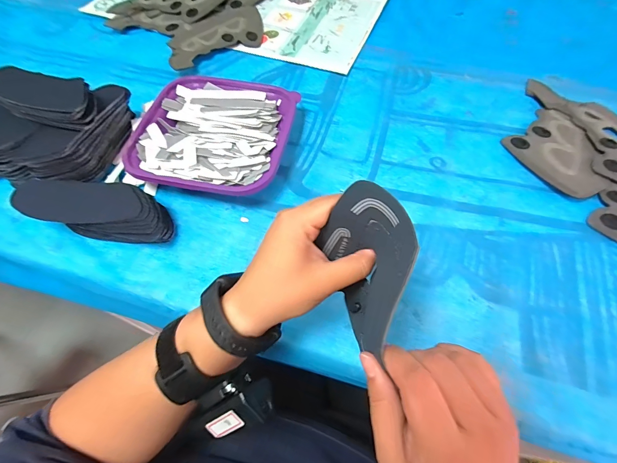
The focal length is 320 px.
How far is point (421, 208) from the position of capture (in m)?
0.387

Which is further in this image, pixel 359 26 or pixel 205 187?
pixel 359 26

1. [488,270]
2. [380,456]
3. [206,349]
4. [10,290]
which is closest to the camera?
[380,456]

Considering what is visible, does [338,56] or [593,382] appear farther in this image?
[338,56]

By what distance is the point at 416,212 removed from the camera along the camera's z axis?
1.256 ft

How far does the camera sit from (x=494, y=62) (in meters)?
0.539

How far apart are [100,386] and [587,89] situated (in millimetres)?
752

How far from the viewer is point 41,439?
24.2cm

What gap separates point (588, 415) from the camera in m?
0.275

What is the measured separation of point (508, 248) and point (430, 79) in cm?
30.6

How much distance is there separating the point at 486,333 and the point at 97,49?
763 millimetres

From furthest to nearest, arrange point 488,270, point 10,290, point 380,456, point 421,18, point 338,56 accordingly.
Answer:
1. point 10,290
2. point 421,18
3. point 338,56
4. point 488,270
5. point 380,456

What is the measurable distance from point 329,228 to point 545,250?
0.281 meters

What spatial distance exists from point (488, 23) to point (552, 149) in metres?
0.335

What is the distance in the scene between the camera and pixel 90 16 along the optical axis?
647 millimetres

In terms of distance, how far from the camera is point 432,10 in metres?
0.625

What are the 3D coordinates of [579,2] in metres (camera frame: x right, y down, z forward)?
(0.540, -0.456, 0.641)

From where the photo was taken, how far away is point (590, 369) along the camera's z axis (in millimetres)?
294

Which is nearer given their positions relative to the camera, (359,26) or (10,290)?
(359,26)

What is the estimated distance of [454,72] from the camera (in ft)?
1.710

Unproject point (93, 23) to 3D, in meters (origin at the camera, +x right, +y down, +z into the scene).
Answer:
(-0.420, -0.406, 0.627)

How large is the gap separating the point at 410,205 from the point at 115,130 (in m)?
0.391

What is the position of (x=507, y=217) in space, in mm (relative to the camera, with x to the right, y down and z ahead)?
(236, -17, 380)
